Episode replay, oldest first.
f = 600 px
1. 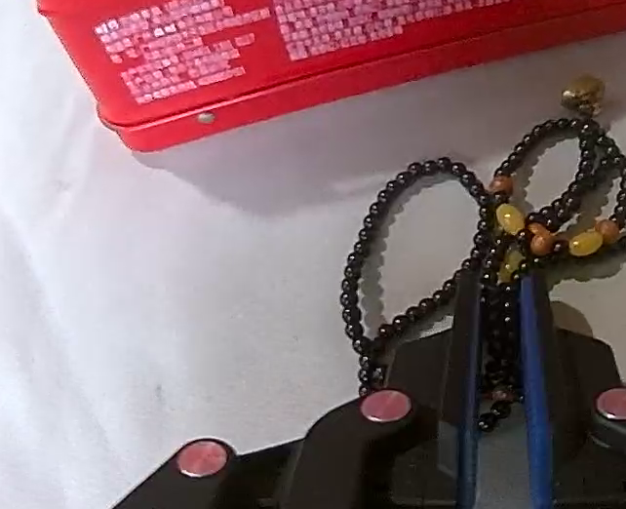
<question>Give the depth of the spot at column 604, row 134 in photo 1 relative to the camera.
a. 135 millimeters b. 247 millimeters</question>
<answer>a</answer>
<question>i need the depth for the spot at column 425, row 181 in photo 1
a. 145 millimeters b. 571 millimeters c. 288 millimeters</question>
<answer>a</answer>
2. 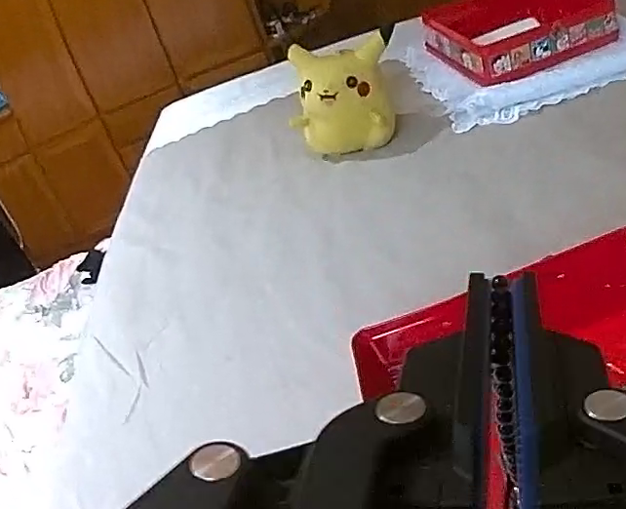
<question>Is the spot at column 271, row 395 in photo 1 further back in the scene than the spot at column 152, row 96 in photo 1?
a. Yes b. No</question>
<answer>b</answer>
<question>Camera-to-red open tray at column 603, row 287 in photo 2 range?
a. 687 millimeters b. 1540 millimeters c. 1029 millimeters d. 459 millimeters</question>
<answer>d</answer>
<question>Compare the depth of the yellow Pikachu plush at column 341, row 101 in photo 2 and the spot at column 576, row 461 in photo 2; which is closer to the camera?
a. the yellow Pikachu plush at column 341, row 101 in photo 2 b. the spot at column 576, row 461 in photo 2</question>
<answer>b</answer>
